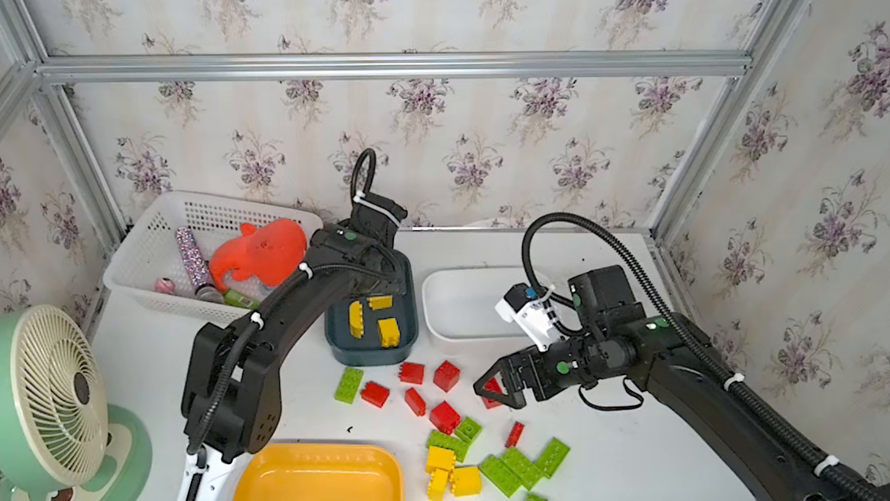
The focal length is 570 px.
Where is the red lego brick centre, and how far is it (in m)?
(444, 418), 0.938 m
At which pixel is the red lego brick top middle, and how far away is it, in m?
(446, 375), 0.977 m
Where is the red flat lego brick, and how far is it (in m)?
(412, 399), 0.962 m
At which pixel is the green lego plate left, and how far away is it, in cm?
(347, 391), 99.5 cm
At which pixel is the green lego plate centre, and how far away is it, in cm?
(435, 438), 92.8 cm
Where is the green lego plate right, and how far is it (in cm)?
(555, 451), 91.8 cm
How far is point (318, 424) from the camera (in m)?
0.948
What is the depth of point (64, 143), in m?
1.041
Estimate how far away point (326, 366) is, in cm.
102.0
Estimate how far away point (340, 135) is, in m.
1.147
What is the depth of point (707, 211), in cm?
116.6
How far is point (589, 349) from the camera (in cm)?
67.9
